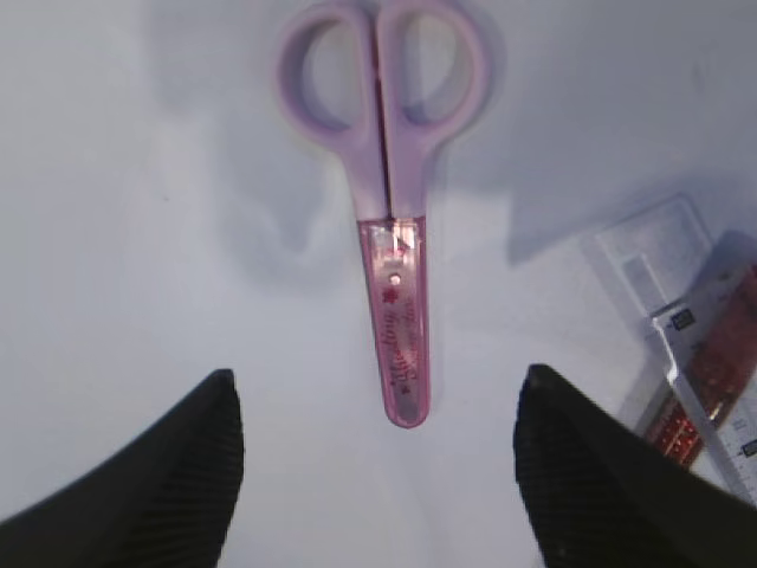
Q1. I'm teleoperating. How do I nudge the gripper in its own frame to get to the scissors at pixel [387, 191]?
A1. right 0.4 cm, up 2.6 cm, forward 4.9 cm

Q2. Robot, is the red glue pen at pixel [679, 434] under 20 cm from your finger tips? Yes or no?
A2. yes

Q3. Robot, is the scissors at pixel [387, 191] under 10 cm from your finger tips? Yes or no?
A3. yes

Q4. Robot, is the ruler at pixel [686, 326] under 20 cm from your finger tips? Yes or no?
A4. yes

